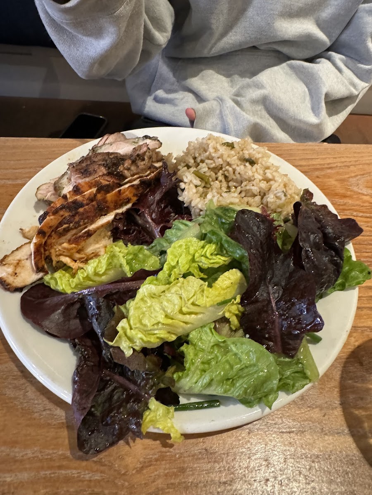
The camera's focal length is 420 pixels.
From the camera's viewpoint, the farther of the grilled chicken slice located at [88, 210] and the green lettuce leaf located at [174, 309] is the grilled chicken slice.
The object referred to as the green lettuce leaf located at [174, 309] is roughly 0.098 m long.
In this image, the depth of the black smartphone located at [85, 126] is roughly 0.558 m.
